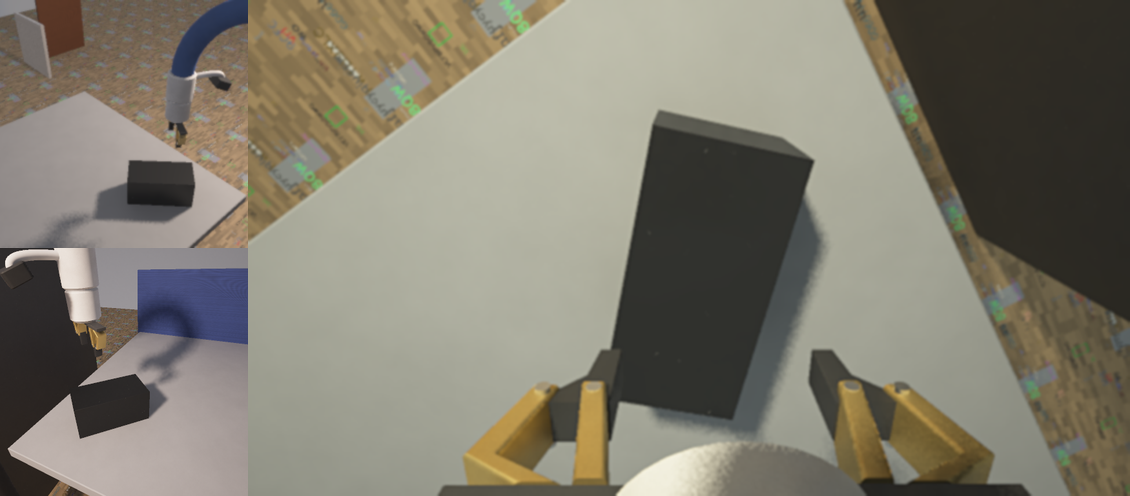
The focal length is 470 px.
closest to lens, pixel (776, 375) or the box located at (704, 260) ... the box located at (704, 260)
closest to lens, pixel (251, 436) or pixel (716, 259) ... pixel (716, 259)
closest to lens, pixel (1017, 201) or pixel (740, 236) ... pixel (740, 236)
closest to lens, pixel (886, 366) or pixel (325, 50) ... pixel (886, 366)
